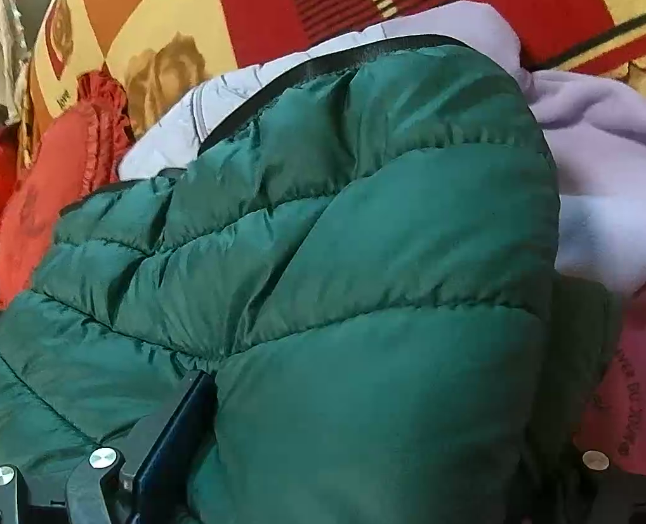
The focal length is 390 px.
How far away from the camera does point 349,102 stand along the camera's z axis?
121 mm

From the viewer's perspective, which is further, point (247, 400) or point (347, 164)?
point (347, 164)

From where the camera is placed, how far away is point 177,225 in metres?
0.162

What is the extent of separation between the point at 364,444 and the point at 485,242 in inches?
1.90

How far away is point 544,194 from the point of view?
88 millimetres

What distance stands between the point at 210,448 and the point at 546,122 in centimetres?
23.0

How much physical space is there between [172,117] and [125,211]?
0.551ft

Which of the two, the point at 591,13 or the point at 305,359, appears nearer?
the point at 305,359

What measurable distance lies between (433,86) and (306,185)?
1.98 inches

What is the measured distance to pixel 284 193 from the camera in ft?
0.409

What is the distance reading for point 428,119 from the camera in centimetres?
10.0

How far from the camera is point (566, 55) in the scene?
174mm

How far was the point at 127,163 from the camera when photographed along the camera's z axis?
0.397 meters

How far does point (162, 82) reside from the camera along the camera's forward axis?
15.05 inches

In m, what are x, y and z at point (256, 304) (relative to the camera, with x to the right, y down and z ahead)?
(-0.019, 0.012, 0.110)

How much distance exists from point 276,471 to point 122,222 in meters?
0.170

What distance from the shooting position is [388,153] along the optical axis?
105 mm

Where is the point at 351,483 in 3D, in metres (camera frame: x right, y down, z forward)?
(0.005, 0.040, 0.063)

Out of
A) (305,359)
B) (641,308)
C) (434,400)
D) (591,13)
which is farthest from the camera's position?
(591,13)

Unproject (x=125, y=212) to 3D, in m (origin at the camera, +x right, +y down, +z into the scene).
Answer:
(-0.111, -0.028, 0.199)

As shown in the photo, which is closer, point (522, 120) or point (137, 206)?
point (522, 120)

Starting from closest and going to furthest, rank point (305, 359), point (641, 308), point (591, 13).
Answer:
point (305, 359) → point (641, 308) → point (591, 13)

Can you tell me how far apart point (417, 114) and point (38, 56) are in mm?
848
